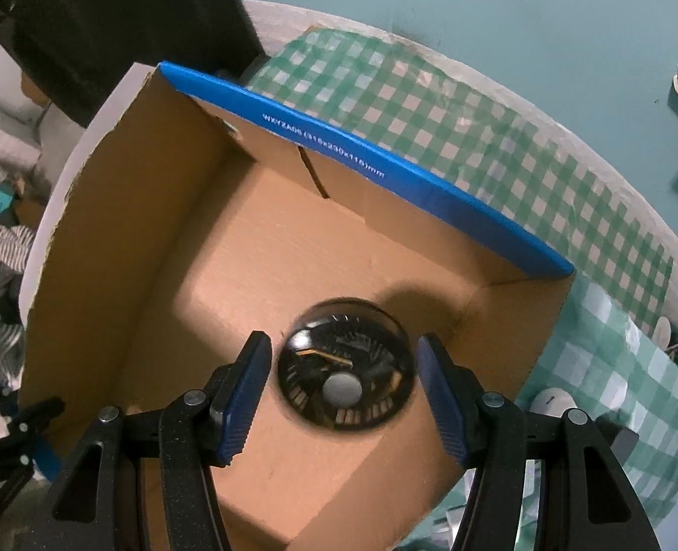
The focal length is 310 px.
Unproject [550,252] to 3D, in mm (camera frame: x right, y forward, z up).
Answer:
(75, 90, 7)

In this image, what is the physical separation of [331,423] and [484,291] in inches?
5.15

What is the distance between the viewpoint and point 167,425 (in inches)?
2.49

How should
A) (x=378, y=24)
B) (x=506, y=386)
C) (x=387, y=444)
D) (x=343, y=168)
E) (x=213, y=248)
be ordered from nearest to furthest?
1. (x=506, y=386)
2. (x=343, y=168)
3. (x=387, y=444)
4. (x=213, y=248)
5. (x=378, y=24)

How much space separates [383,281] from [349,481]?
0.502 feet

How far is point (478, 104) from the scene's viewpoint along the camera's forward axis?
1.734 feet

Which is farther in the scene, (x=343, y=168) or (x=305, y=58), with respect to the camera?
(x=305, y=58)

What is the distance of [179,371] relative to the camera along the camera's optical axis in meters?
0.22

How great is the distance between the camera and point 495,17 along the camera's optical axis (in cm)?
34.1

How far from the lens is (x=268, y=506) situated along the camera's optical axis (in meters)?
0.20

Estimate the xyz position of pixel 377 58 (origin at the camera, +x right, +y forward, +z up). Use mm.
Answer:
(86, 572, 493)

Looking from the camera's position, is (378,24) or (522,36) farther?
(378,24)

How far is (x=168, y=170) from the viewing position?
0.18 m

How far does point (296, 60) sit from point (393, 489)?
79.1cm

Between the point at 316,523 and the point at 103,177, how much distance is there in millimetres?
282

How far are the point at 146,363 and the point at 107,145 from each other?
0.18m

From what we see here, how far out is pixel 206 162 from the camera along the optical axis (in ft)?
0.68

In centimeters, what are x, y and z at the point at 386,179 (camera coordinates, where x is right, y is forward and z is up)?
(1.8, 11.5, 3.7)

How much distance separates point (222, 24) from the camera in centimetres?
62.4

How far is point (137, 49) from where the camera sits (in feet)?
1.52

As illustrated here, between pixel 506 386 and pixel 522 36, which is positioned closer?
pixel 506 386

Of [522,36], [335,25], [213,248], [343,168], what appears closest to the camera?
[343,168]

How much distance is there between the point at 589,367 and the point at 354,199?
0.23 meters
